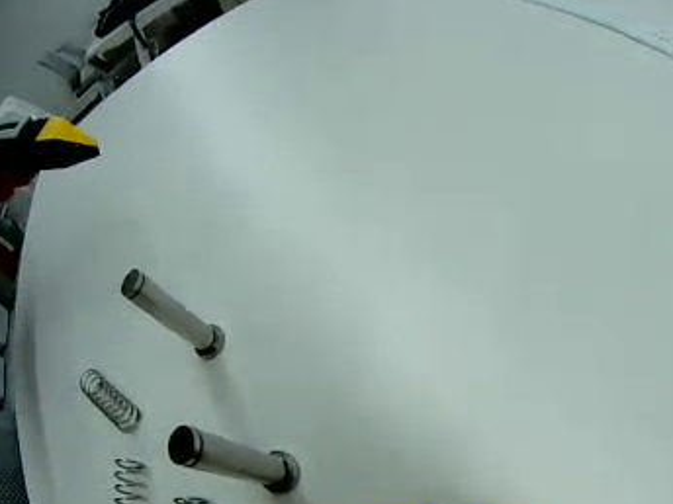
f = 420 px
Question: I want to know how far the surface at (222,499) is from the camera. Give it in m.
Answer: 0.145 m

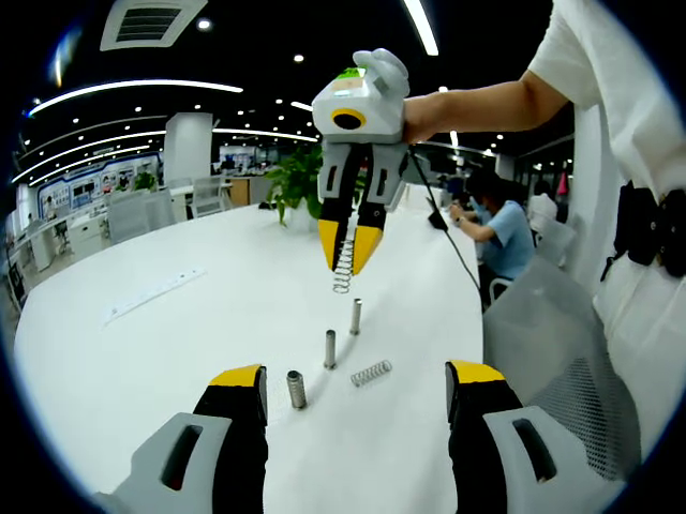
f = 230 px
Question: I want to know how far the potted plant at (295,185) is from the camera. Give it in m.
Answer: 0.684 m

